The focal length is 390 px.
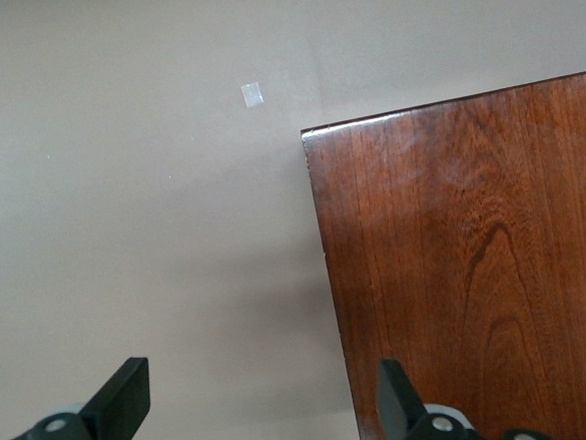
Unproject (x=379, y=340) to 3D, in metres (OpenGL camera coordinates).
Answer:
(0.081, -0.113, -0.366)

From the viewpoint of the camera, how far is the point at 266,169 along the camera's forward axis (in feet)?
1.81

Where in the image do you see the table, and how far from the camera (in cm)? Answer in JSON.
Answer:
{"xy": [116, 228], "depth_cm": 57.4}

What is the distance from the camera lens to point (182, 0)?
0.52 meters

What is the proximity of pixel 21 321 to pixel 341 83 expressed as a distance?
608 mm

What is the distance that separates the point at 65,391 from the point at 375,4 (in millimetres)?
746

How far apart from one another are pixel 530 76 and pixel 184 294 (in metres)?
0.57

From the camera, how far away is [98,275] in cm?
58.6

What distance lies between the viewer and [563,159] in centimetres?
33.4

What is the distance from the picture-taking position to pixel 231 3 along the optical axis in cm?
51.8

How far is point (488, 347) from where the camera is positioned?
0.36 meters

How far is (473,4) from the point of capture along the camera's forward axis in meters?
0.51

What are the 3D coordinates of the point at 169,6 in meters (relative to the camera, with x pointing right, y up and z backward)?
(-0.167, 0.289, -0.521)

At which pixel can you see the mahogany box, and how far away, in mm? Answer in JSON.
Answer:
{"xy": [466, 267], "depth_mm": 352}

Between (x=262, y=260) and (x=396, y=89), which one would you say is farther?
(x=262, y=260)

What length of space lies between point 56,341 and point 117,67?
43.1 cm

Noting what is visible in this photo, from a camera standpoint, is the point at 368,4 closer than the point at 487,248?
No

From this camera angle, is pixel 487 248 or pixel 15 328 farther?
pixel 15 328

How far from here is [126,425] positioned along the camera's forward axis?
0.427 ft
